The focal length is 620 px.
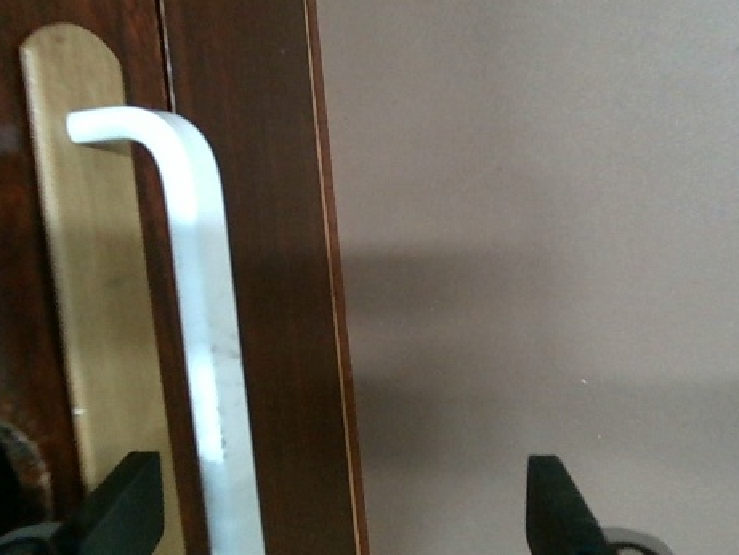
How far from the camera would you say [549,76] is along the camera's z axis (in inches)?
9.90

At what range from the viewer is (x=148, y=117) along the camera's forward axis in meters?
0.138

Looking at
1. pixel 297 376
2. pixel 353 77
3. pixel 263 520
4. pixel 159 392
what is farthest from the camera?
pixel 353 77

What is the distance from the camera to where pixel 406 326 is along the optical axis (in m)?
0.293

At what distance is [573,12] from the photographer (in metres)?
0.244

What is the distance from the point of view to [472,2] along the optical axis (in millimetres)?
257

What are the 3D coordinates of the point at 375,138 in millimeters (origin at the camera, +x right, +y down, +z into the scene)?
(3, -64, 283)

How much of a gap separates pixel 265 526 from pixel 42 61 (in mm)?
166

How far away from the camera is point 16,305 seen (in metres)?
0.135

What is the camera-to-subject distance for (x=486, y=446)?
11.36 inches

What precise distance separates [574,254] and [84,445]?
19.6 centimetres

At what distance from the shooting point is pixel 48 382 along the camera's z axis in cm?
14.2

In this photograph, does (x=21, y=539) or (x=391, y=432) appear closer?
(x=21, y=539)

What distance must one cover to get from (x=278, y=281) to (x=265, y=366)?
0.033 meters

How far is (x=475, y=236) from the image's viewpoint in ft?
0.899

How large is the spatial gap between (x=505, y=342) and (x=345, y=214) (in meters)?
0.095

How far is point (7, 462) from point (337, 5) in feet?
0.746

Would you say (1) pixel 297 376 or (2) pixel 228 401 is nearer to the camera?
(2) pixel 228 401

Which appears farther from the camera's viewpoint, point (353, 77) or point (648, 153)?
point (353, 77)

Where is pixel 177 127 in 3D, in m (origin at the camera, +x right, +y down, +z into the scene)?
(-0.043, -0.034, 0.139)

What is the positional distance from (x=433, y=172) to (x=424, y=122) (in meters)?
0.022

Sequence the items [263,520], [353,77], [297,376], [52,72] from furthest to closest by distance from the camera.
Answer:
[353,77], [297,376], [263,520], [52,72]

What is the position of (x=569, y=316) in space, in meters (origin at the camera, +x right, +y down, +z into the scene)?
(0.086, 0.017, 0.265)
